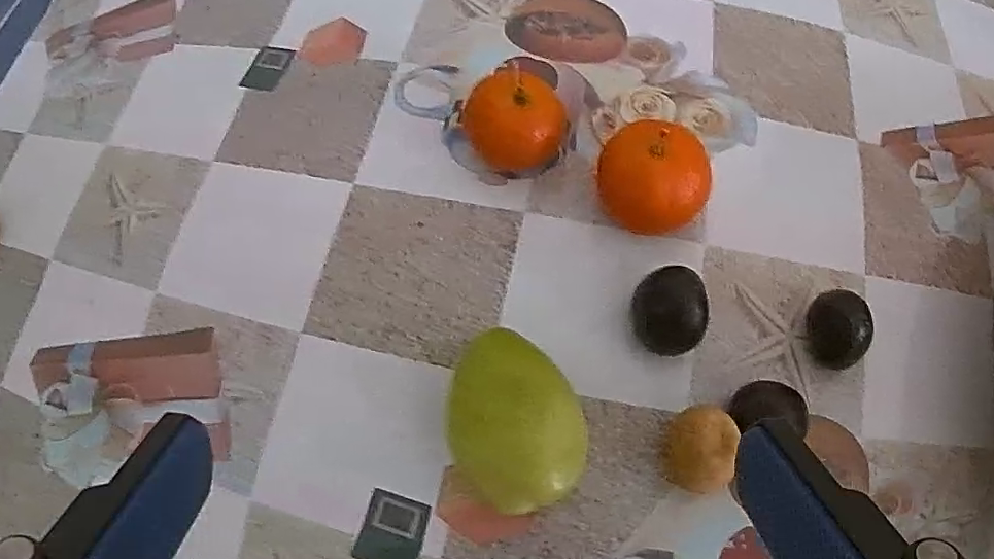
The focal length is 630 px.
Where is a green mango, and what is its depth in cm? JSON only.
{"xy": [517, 434], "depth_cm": 16.3}
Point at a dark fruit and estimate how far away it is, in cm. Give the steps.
Pixel: (672, 300)
Edge pixels: (630, 310), (708, 310)
Size in pixels = 708 − 630 = 78 px
Actual size ≈ 2.5 cm
Distance = focal length × actual size ÷ size in pixels = 630 × 2.5 ÷ 78 = 20.2 cm
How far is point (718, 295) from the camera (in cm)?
21.0
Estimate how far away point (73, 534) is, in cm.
6.7
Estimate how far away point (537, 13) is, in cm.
27.4
